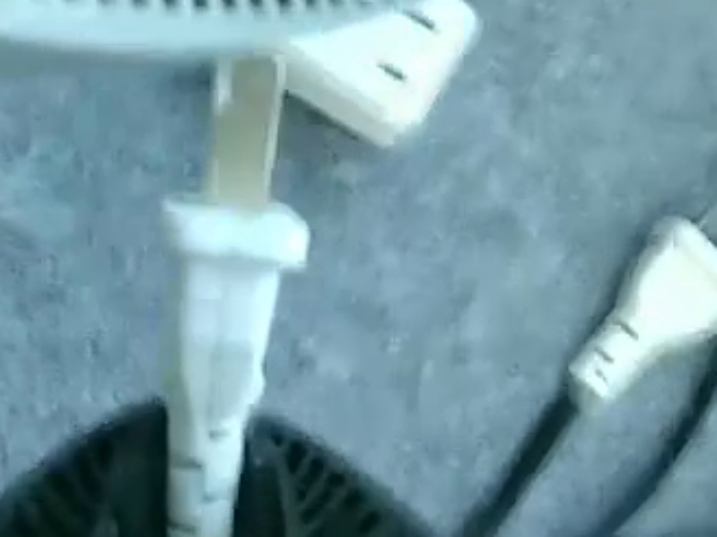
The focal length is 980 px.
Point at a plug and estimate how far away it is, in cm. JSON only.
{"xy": [377, 73], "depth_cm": 18.5}
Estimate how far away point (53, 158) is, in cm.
19.7
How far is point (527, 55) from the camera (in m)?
0.209
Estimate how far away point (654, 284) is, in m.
0.197
